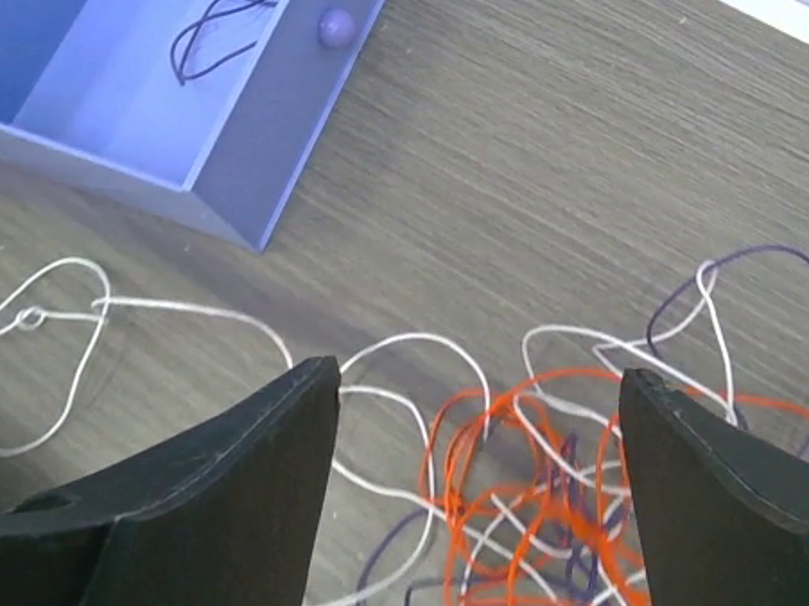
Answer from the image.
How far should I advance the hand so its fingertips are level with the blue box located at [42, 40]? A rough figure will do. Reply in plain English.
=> The blue box located at [42, 40] lies ahead of the gripper tips, along the gripper axis, by 10 in.
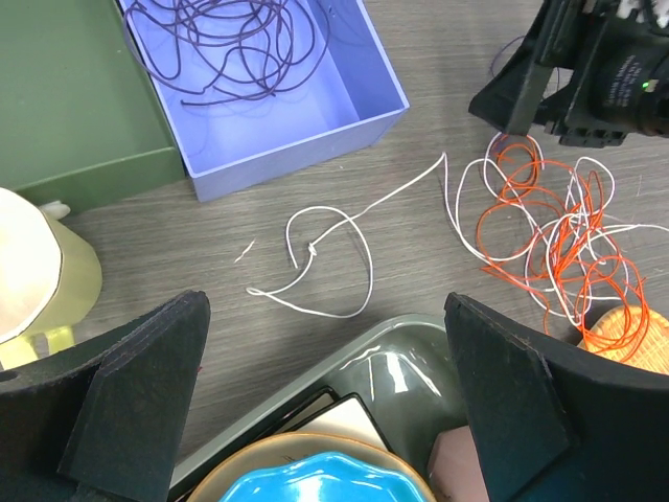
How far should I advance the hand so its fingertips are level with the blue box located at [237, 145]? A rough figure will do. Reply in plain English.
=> The blue box located at [237, 145] lies ahead of the gripper tips, along the gripper axis, by 8 in.
